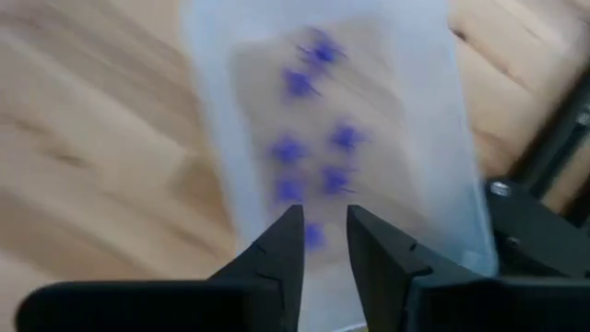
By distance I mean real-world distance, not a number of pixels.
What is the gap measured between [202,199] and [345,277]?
0.121 metres

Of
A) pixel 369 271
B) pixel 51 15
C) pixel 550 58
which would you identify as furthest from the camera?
pixel 550 58

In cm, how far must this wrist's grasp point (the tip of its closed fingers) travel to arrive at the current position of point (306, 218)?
11.2

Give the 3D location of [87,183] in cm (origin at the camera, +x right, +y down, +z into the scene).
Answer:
(-15.3, 1.3, 20.9)

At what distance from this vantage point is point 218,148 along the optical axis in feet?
0.697

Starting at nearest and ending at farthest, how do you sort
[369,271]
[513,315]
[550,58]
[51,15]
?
[513,315], [369,271], [51,15], [550,58]

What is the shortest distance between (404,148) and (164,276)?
0.200 metres

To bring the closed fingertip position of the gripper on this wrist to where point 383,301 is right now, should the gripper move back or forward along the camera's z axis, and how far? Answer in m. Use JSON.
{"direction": "back", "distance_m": 0.038}

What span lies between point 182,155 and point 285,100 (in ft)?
0.272

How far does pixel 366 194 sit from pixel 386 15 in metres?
0.129

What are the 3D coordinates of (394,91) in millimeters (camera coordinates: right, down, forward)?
(66, -53, 215)

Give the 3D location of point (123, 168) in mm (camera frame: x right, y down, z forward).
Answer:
(-126, 2, 210)

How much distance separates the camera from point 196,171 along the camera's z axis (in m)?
0.213

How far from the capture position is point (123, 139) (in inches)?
8.21

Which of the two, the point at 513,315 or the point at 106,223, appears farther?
the point at 106,223

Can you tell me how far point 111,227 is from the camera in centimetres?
21.3

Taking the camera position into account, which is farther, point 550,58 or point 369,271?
point 550,58

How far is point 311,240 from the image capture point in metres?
0.221

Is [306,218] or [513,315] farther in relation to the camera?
[306,218]

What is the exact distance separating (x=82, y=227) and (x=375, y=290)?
223 mm

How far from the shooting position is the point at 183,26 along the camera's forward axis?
0.671ft

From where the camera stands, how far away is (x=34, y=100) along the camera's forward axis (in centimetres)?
20.3

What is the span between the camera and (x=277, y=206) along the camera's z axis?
0.218m

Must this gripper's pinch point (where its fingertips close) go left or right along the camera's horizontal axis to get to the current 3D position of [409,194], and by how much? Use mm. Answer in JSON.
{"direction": "right", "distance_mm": 69}

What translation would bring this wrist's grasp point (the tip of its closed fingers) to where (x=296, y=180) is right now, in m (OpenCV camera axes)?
(-0.015, -0.008, 0.107)

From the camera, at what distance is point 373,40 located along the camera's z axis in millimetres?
212

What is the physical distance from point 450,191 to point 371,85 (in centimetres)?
9.9
